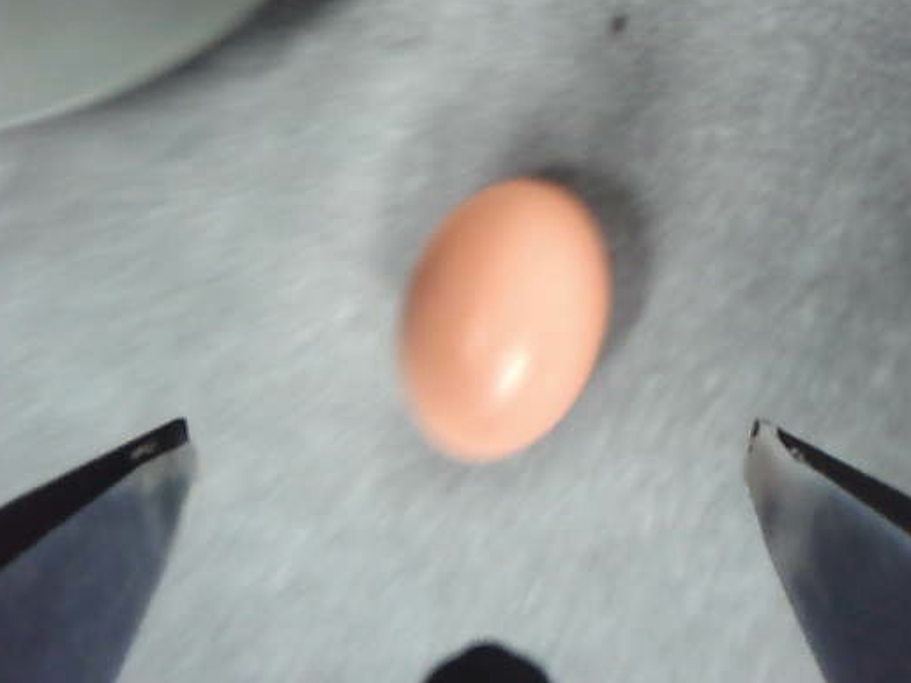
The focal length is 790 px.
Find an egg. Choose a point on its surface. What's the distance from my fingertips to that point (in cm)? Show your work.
Where the fingertips would meet: pixel (474, 440), depth ≈ 13.4 cm
Egg: pixel (505, 311), depth ≈ 16.0 cm
Ahead = object depth - fingertip depth = 16.0 - 13.4 = 2.6 cm
Right of the fingertips ≈ 0.6 cm
Down from the fingertips ≈ -2.1 cm
Distance = √(ahead² + right² + down²) = √(2.6² + 0.6² + (-2.1)²) = 3.4 cm
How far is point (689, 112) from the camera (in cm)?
18.8
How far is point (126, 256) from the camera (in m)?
0.21
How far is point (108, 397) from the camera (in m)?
0.21
